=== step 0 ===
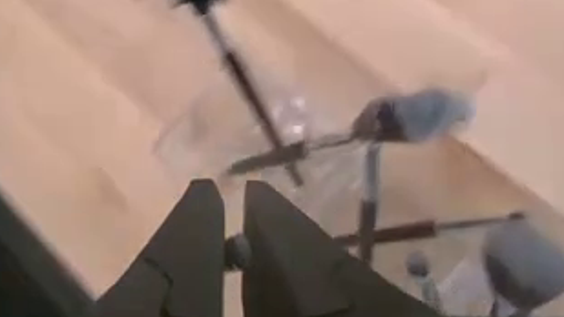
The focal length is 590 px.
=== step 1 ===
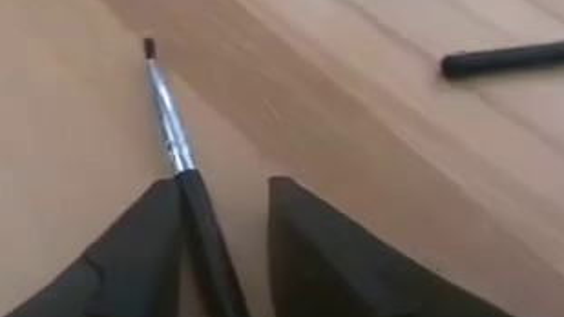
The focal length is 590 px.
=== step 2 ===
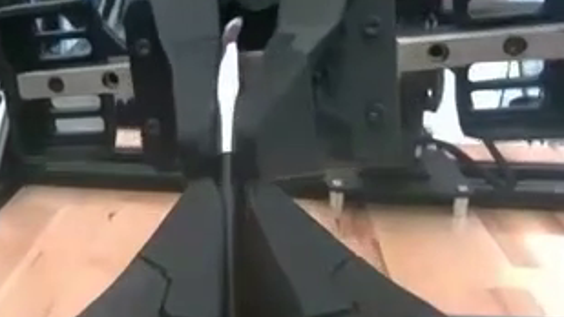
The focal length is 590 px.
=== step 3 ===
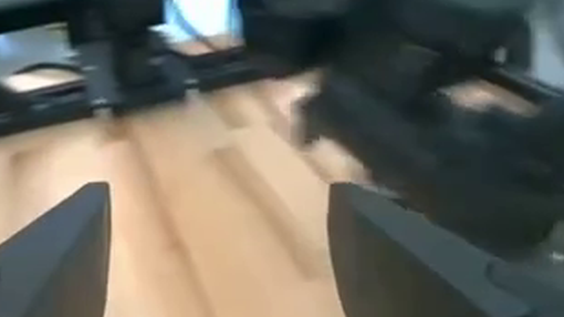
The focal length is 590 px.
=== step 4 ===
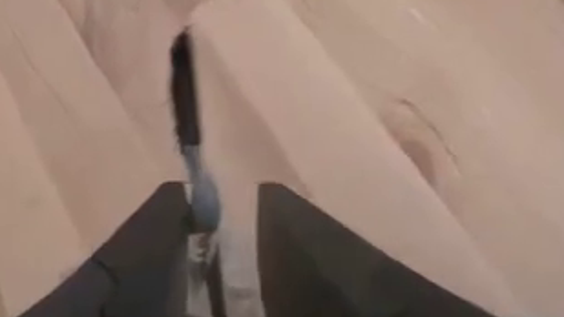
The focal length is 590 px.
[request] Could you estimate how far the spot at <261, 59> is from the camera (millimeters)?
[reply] around 277mm
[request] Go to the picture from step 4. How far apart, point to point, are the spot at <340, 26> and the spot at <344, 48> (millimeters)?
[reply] around 11mm
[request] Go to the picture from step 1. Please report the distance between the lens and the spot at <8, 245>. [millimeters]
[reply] around 101mm
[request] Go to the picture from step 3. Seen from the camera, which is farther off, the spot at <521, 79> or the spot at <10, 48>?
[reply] the spot at <10, 48>
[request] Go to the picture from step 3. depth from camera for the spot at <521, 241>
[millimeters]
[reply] around 277mm
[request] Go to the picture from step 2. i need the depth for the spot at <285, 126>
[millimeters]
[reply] around 126mm
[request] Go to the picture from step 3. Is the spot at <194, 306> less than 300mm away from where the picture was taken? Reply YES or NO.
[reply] NO
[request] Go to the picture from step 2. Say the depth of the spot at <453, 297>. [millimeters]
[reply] around 445mm
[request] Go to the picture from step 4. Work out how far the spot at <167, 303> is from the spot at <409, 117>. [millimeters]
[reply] around 211mm
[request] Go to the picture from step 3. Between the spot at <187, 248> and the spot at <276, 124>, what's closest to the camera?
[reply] the spot at <187, 248>
